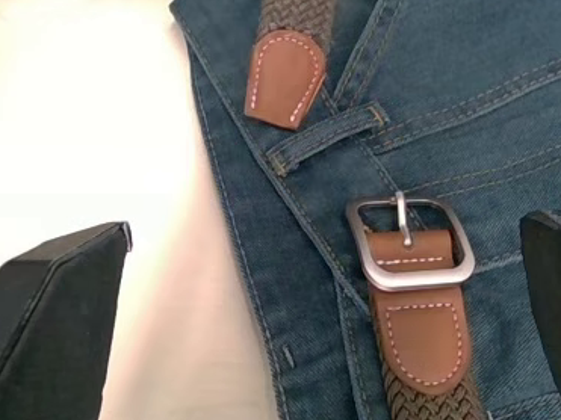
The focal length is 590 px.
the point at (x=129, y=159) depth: 27.8 centimeters.
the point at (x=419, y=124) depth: 24.5 centimeters.
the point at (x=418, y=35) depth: 26.2 centimeters.
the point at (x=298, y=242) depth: 23.4 centimeters.
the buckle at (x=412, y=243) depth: 20.9 centimeters.
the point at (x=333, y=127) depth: 24.7 centimeters.
